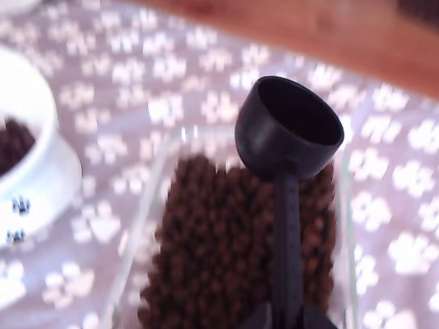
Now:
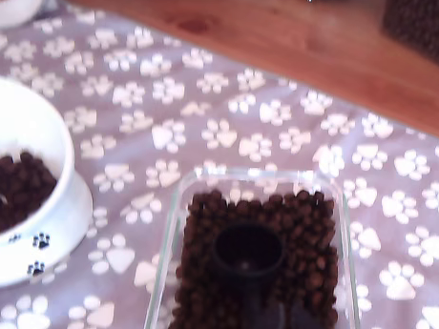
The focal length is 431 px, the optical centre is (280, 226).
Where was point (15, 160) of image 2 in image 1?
[0, 128]
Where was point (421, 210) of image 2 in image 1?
[437, 183]
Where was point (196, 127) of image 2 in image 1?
[195, 101]
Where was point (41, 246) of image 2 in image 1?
[21, 212]
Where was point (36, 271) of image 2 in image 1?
[16, 239]
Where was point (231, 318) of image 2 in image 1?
[214, 282]
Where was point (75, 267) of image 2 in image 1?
[57, 235]
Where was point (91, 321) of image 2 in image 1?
[68, 290]
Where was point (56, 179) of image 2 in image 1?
[36, 140]
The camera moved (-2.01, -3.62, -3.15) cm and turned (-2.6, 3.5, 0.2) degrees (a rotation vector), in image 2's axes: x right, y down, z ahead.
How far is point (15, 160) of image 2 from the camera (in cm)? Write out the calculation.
In image 1: (0, 128)
Lens distortion: small
With the camera's turn undone = (0, 128) rotated by (2.6, -3.5, -0.2) degrees = (-43, 104)
Parallax in x = -43 - 15 = -58 px
Pixels from centre = -43 - 280 = -323 px
Depth = (focal length * move right - pixels from centre * move ahead) / parallax = (431 * (-2.01) - (-323) * (-3.15)) / (-58) = (-866.31 - 1017.45) / (-58) = -1883.76 / (-58) = 32.5 cm
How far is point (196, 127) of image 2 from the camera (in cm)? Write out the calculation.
In image 1: (195, 101)
Lens distortion: small
With the camera's turn undone = (195, 101) rotated by (2.6, -3.5, -0.2) degrees = (165, 78)
Parallax in y = 78 - 127 = -49 px
Pixels from centre = 78 - 226 = -148 px
Depth = (focal length * move down - pixels from centre * move ahead) / parallax = (431 * (-3.62) - (-148) * (-3.15)) / (-49) = (-1560.22 - 466.2) / (-49) = -2026.42 / (-49) = 41.4 cm
